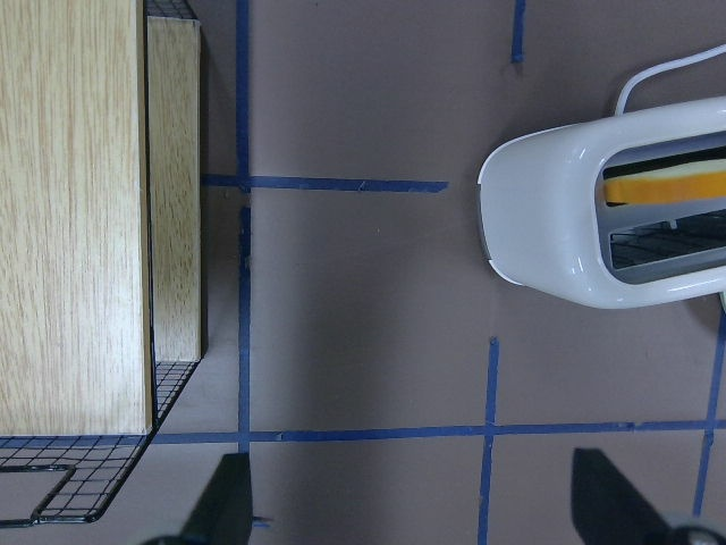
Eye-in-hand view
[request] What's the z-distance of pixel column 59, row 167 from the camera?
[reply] around 11.1 inches
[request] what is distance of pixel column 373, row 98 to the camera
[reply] around 18.4 inches
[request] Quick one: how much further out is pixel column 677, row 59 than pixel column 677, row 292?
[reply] around 5.6 inches
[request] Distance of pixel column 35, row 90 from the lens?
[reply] around 10.8 inches
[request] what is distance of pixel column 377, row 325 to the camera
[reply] around 19.6 inches
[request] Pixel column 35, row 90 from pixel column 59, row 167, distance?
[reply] around 1.6 inches
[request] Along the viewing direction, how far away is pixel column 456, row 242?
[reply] around 19.6 inches
